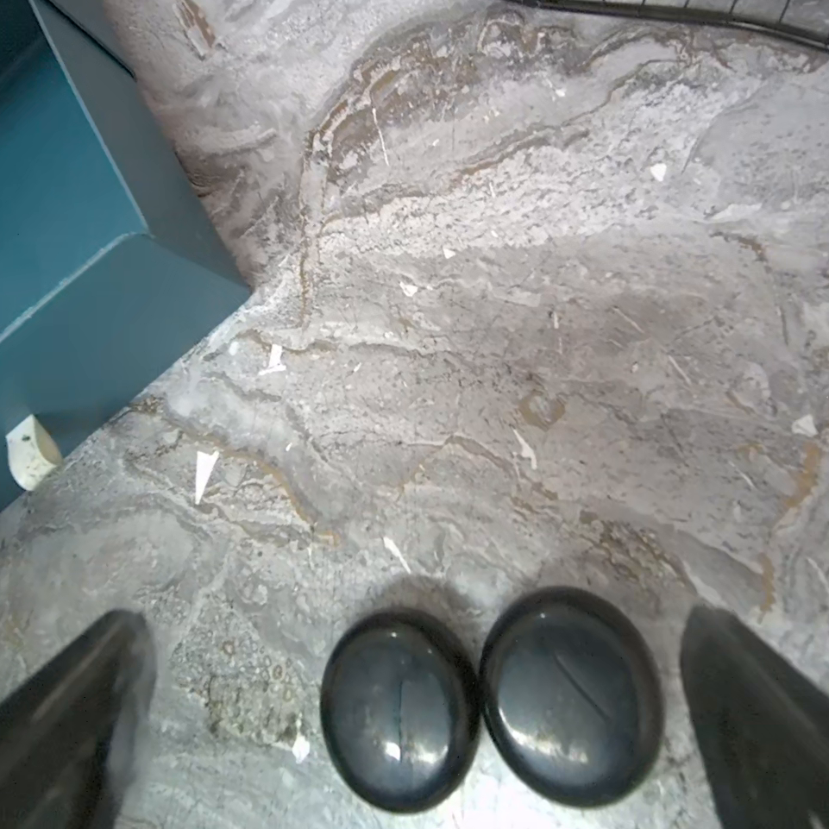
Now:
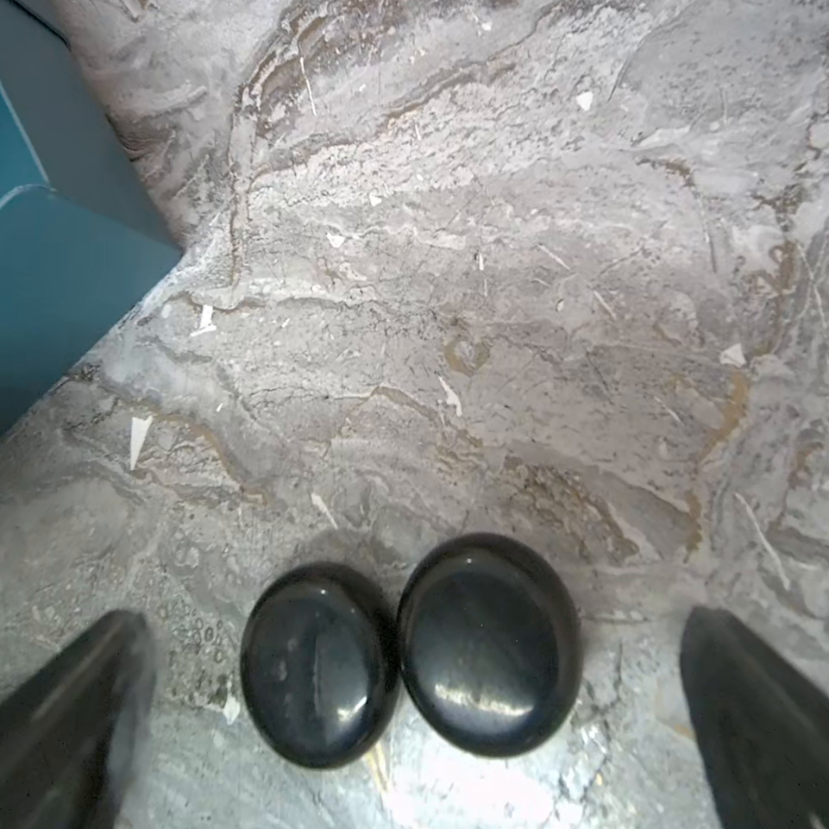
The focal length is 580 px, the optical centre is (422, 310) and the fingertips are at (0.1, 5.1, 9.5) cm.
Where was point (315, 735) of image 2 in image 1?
[401, 780]
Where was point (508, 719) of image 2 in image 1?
[596, 770]
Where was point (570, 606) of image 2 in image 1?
[650, 661]
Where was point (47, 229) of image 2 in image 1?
[140, 273]
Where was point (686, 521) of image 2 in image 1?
[760, 583]
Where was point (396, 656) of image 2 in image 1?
[479, 704]
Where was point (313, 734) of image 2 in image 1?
[400, 779]
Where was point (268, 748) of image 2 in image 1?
[345, 790]
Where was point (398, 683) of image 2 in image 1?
[482, 731]
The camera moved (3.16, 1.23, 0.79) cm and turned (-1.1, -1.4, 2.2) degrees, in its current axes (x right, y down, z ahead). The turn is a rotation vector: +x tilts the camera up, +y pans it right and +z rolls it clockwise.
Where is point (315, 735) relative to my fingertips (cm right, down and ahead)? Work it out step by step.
In image 1: (401, 780)
Lens distortion: small
Corrected for the turn = (401, 780) rotated by (1.1, 1.4, -2.2) degrees = (433, 762)
Parallax in x = 433 - 315 = 118 px
Pixels from centre = 433 - 422 = 11 px
Depth = (focal length * move right - pixels from centre * move ahead) / parallax = (580 * 3.16 - 11 * 0.79) / 118 = (1832.8 - 8.69) / 118 = 1824.11 / 118 = 15.5 cm
Right of the camera ≈ -2.8 cm
Down from the camera ≈ 10.7 cm
Offset = (right, down, depth) - fingertips = (-2.8, 10.7, 15.5) - (0.1, 5.1, 9.5) = (-2.9, 5.6, 6.0) cm
Between the fingers? no
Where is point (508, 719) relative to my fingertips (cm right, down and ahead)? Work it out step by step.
In image 1: (596, 770)
Lens distortion: small
Corrected for the turn = (596, 770) rotated by (1.1, 1.4, -2.2) degrees = (626, 748)
Parallax in x = 626 - 508 = 118 px
Pixels from centre = 626 - 422 = 204 px
Depth = (focal length * move right - pixels from centre * move ahead) / parallax = (580 * 3.16 - 204 * 0.79) / 118 = (1832.8 - 161.16) / 118 = 1671.64 / 118 = 14.2 cm
Right of the camera ≈ 2.1 cm
Down from the camera ≈ 9.4 cm
Offset = (right, down, depth) - fingertips = (2.1, 9.4, 14.2) - (0.1, 5.1, 9.5) = (2.0, 4.3, 4.7) cm
Between the fingers? no
